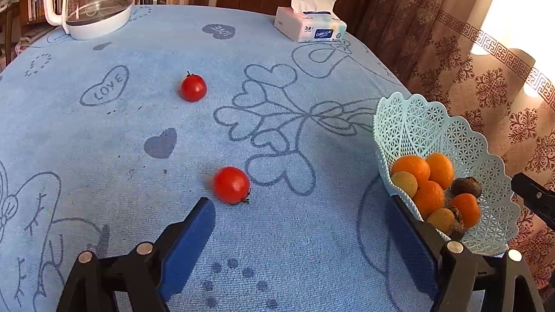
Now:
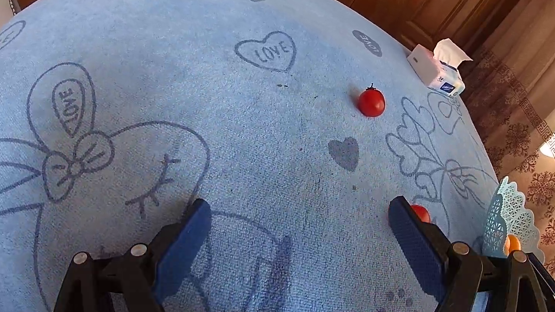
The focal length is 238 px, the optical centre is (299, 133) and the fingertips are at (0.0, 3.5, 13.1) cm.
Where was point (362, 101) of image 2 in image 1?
[183, 90]
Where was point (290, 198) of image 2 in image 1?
[108, 196]
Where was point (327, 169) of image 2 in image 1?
[139, 164]
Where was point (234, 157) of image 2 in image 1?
[74, 180]
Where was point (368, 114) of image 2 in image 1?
[193, 99]
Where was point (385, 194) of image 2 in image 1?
[204, 167]
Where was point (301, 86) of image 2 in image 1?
[128, 104]
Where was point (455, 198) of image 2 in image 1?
[326, 140]
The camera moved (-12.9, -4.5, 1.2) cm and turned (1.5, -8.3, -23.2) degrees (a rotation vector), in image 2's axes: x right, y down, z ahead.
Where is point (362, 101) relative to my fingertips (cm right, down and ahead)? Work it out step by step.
Match in image 1: (183, 90)
Lens distortion: too large to triangulate
Depth ≈ 23.6 cm
Right of the camera ≈ 6.5 cm
Down from the camera ≈ -3.3 cm
From the fingertips = (right, down, depth) − fingertips = (6.5, -3.3, 23.6) − (0.0, 3.5, 13.1) = (6.5, -6.8, 10.5) cm
Is that point where the fingertips would close? no
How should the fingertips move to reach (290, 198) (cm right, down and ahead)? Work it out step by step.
Match in image 1: (108, 196)
Lens distortion: too large to triangulate
Depth ≈ 14.3 cm
Right of the camera = (x − centre x) × depth / focal length = (290 − 299) × 14.3 / 238 = -0.5 cm
Down from the camera = (y − centre y) × depth / focal length = (198 − 133) × 14.3 / 238 = 3.9 cm
From the fingertips = (right, down, depth) − fingertips = (-0.5, 3.9, 14.3) − (0.0, 3.5, 13.1) = (-0.5, 0.4, 1.2) cm
Is that point where the fingertips would close? maybe
